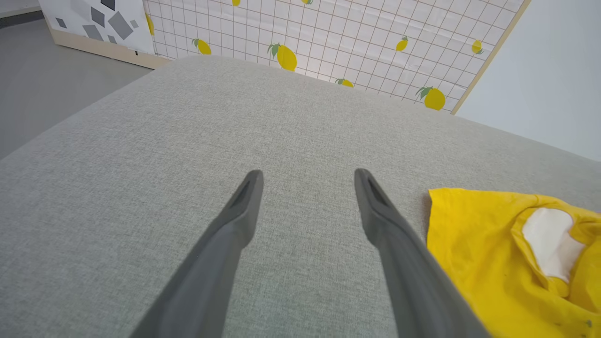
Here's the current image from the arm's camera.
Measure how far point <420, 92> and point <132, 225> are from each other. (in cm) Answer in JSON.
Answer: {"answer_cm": 95.4}
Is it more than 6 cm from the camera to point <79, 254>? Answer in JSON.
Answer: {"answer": true}
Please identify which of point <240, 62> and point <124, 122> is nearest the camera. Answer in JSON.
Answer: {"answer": "point <124, 122>"}
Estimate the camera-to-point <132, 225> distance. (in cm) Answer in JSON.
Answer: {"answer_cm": 15.5}
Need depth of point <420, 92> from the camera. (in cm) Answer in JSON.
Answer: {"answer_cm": 85.8}
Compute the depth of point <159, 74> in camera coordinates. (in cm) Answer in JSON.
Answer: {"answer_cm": 32.8}
